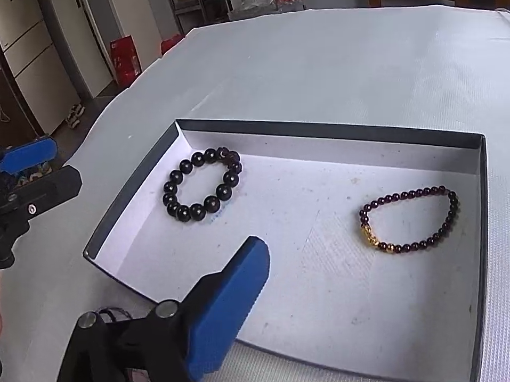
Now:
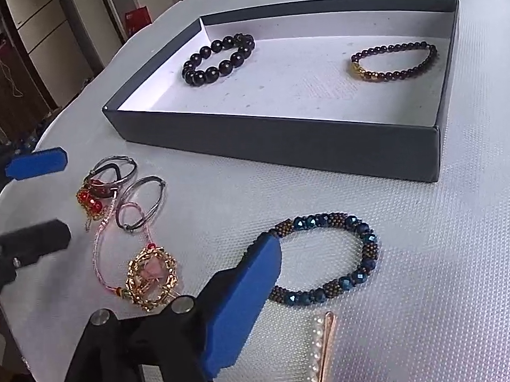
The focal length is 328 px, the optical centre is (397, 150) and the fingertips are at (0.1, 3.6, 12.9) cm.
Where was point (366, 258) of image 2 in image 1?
out of view
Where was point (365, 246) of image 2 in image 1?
out of view
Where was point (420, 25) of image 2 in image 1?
[438, 160]
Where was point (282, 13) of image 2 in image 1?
[273, 131]
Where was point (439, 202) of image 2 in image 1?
out of view
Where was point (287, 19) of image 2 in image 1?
[279, 138]
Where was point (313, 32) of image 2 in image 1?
[310, 154]
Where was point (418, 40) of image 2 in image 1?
[435, 183]
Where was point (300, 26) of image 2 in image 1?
[294, 146]
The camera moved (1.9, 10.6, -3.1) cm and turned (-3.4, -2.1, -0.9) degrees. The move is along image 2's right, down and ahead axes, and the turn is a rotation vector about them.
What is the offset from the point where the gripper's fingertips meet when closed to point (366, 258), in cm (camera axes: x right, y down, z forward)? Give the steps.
Same point in image 1: out of view, so can't triangulate
Depth ≈ 14.5 cm
Right of the camera ≈ -1.4 cm
Down from the camera ≈ 5.0 cm
From the fingertips = (right, down, depth) - fingertips = (-1.4, 5.0, 14.5) - (0.1, 3.6, 12.9) = (-1.5, 1.4, 1.6) cm
Between the fingers? maybe
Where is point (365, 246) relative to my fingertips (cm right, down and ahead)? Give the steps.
Same point in image 1: out of view, so can't triangulate
Depth ≈ 14.8 cm
Right of the camera ≈ -1.5 cm
Down from the camera ≈ 4.5 cm
From the fingertips = (right, down, depth) - fingertips = (-1.5, 4.5, 14.8) - (0.1, 3.6, 12.9) = (-1.6, 0.9, 1.9) cm
Between the fingers? no
